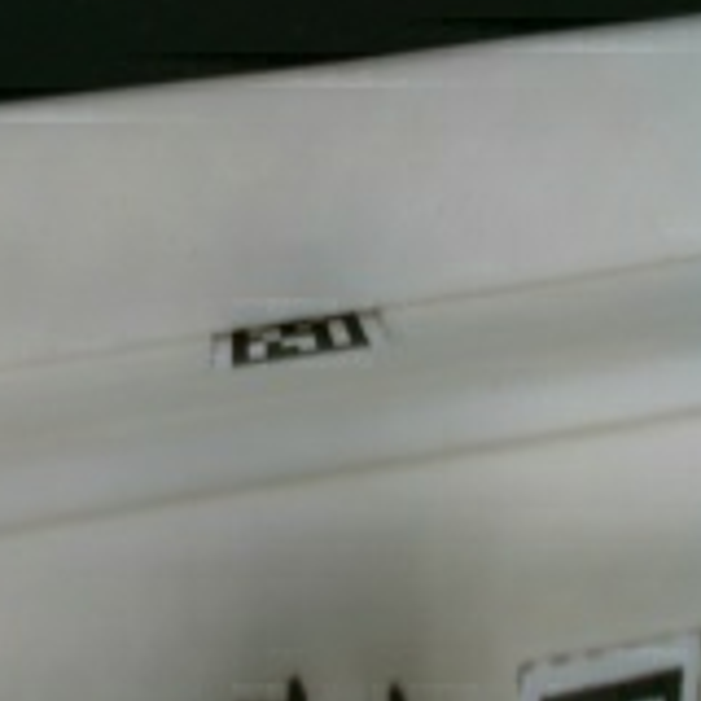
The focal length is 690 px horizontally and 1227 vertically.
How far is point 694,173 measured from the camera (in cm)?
11.3

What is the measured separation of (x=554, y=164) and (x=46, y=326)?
0.076 metres

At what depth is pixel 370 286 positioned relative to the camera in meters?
0.104

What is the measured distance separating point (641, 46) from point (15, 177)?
9.2cm

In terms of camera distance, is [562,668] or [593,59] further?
[593,59]

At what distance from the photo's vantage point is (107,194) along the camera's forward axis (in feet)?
0.317

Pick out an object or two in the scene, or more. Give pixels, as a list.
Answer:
- small tag (295, 339)

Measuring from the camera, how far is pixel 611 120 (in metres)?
0.109

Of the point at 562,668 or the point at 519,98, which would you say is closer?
the point at 562,668

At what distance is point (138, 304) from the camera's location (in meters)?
0.099

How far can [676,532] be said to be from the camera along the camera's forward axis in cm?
9.5

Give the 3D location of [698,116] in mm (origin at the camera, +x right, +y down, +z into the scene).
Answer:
(54, -20, 112)

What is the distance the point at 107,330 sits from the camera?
0.321ft

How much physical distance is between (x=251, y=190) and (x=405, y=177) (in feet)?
0.075

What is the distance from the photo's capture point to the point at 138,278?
0.323 ft

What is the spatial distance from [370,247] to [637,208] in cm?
4.2

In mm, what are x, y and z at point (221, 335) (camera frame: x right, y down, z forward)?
(-19, -1, 101)
